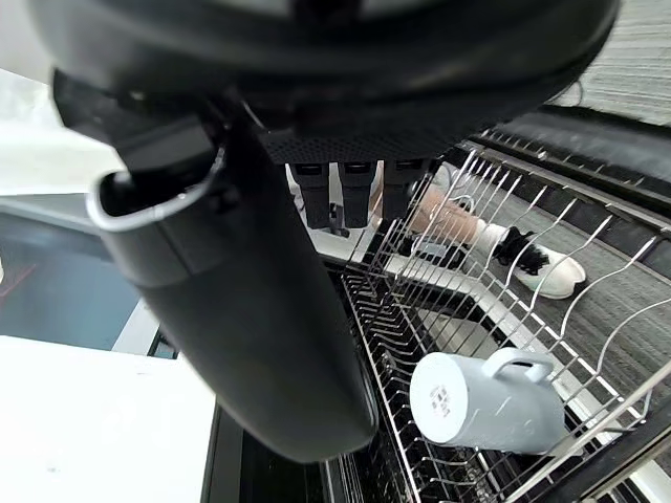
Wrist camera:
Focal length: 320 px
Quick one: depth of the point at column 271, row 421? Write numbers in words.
six centimetres
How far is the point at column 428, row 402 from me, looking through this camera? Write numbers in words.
twenty-seven centimetres
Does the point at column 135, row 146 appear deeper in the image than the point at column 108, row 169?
nope
